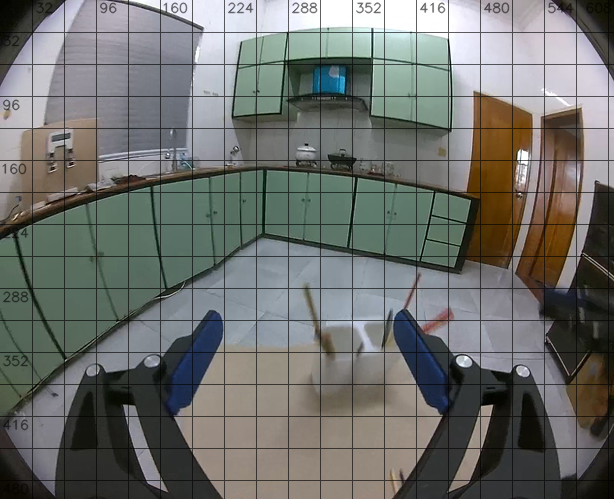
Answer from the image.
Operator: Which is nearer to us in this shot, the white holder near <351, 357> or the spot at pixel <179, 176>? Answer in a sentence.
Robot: Comparing how far the white holder near <351, 357> and the spot at pixel <179, 176> are from the camera, the nearer is the white holder near <351, 357>.
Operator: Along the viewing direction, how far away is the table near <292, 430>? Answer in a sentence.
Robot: From the viewpoint of this photo, the table near <292, 430> is 1.0 feet away.
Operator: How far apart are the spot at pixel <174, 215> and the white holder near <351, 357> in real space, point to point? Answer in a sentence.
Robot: Going straight from the spot at pixel <174, 215> to the white holder near <351, 357> covers 4.7 feet.
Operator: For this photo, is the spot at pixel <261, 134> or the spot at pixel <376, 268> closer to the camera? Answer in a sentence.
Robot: Out of the spot at pixel <261, 134> and the spot at pixel <376, 268>, closest to the camera is the spot at pixel <376, 268>.
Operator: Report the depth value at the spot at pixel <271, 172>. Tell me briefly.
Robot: The spot at pixel <271, 172> sits 7.6 feet from the camera.
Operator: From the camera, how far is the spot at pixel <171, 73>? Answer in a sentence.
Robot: The spot at pixel <171, 73> appears at a camera distance of 4.4 feet.
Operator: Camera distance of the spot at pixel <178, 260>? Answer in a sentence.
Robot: The spot at pixel <178, 260> appears at a camera distance of 4.7 feet.
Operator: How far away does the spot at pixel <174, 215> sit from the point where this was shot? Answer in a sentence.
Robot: The depth at the spot at pixel <174, 215> is 4.4 feet.
